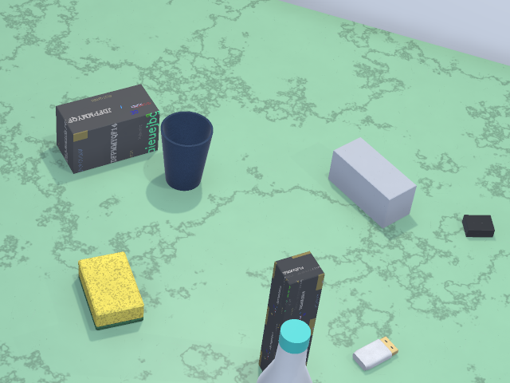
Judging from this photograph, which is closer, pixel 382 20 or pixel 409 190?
pixel 409 190

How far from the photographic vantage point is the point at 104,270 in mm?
1531

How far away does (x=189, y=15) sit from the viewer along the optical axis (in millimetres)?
1958

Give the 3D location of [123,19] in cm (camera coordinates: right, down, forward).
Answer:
(-20.1, -26.4, 193.5)

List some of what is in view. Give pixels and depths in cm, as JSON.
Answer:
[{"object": "block", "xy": [478, 226], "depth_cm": 166.9}, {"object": "sponge", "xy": [111, 290], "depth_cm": 151.0}]

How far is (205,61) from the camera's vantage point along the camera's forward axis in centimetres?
188.1

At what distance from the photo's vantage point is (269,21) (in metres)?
1.966

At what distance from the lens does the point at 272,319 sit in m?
1.410

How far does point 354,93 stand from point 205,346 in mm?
528

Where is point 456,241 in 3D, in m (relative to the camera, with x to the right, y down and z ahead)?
(0.266, 0.066, 1.666)

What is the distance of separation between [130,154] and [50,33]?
29.3cm

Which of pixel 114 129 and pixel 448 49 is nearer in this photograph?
pixel 114 129

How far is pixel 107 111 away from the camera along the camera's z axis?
1.675 m

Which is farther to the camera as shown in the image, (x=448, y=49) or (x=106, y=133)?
(x=448, y=49)

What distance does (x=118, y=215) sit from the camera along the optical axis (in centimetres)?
164.2

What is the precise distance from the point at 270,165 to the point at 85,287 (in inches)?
13.63

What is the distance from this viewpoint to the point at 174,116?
1.657 m

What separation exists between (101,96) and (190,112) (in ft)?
0.421
